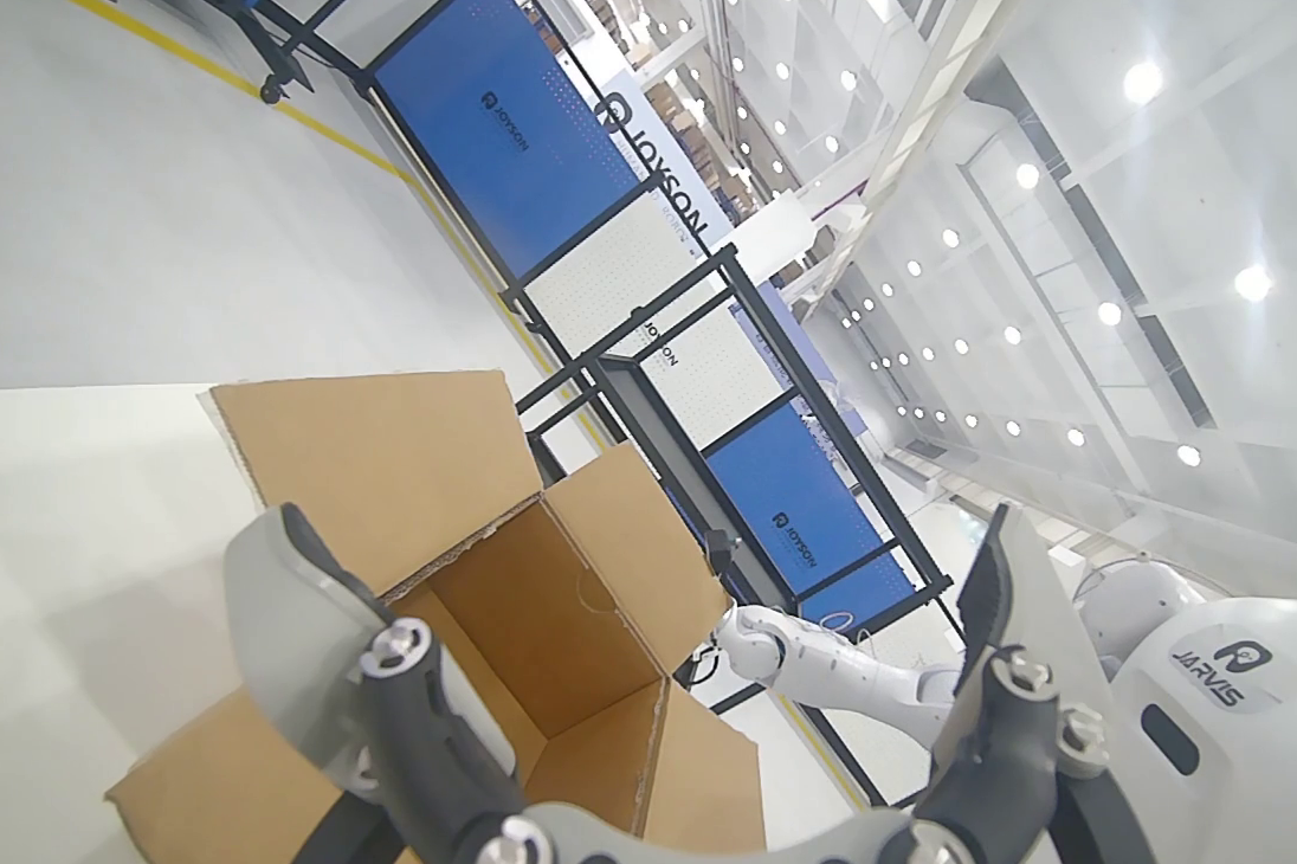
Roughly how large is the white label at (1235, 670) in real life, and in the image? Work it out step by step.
Physical size ≈ 8.1 cm
Endpoints: (1188, 635), (1280, 704)
Apparent size = sqrt((1280 - 1188)^2 + (704 - 635)^2) = 115 px
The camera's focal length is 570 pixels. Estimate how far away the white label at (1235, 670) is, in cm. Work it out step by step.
Distance from the camera = focal length * physical size / apparent size = 570 * 8.1 / 115 = 40.1 cm
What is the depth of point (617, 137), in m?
3.038
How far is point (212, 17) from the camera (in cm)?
203.4
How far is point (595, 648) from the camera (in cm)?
57.4
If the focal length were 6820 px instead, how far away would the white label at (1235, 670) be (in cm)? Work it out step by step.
Distance from the camera = focal length * physical size / apparent size = 6820 * 8.1 / 115 = 480.4 cm
